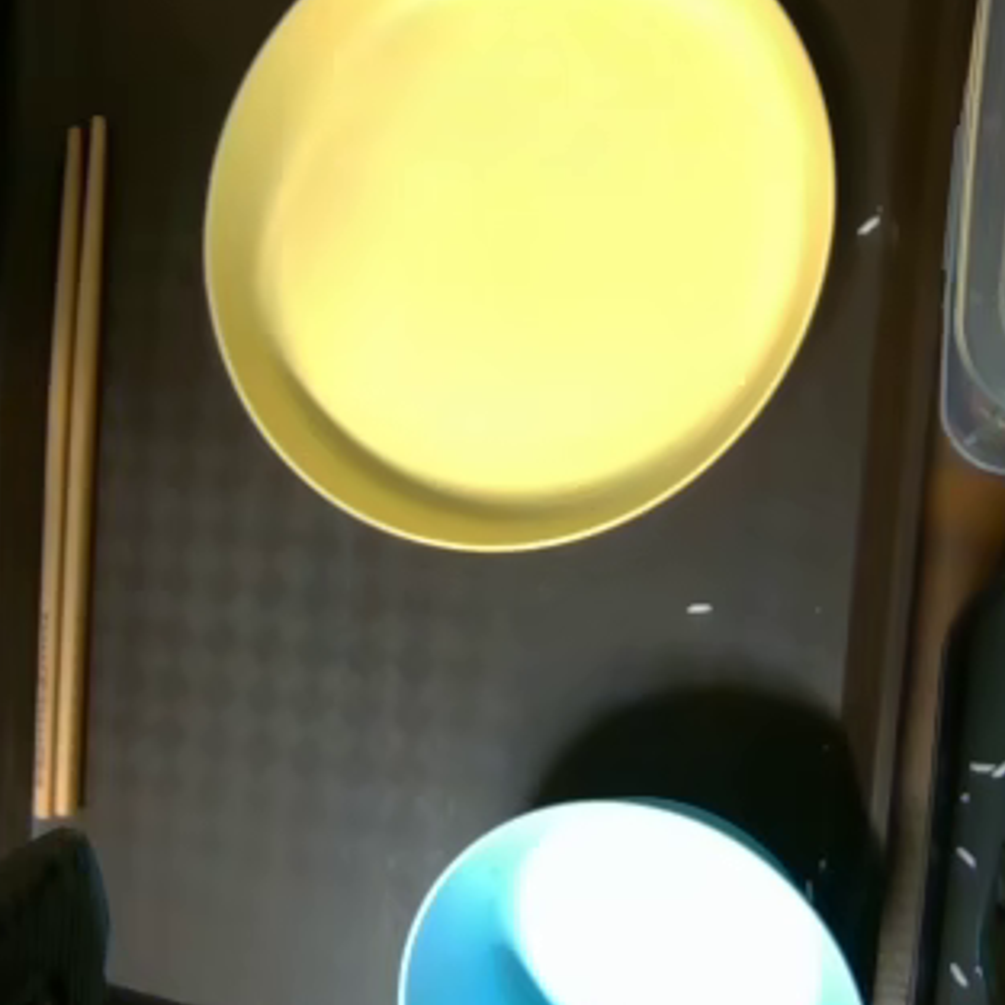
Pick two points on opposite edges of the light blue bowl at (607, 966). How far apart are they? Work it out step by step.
Physical span ≈ 11.3 cm
Opposite edges: (402, 966), (842, 966)
Span in the image = 842 - 402 = 440 px
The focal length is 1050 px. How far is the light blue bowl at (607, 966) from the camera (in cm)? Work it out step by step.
Distance = focal length * physical span / span in the image = 1050 * 11.3 / 440 = 27.0 cm
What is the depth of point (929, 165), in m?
0.270
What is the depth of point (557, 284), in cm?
30.3
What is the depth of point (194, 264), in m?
0.342
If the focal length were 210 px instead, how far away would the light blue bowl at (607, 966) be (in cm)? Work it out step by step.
Distance = focal length * physical span / span in the image = 210 * 11.3 / 440 = 5.4 cm
